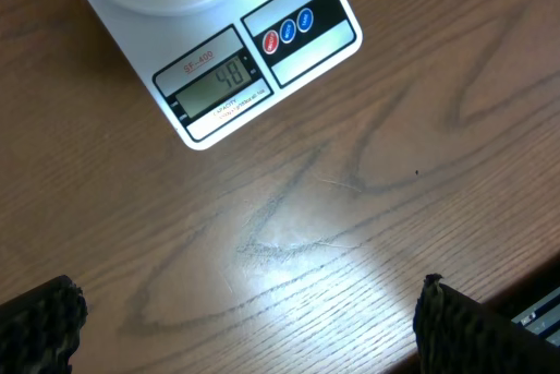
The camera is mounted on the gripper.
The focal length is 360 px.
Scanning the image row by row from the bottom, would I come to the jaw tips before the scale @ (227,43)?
yes
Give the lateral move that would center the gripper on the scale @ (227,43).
left by 18 millimeters
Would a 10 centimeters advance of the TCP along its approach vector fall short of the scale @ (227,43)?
yes
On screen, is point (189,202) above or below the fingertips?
above
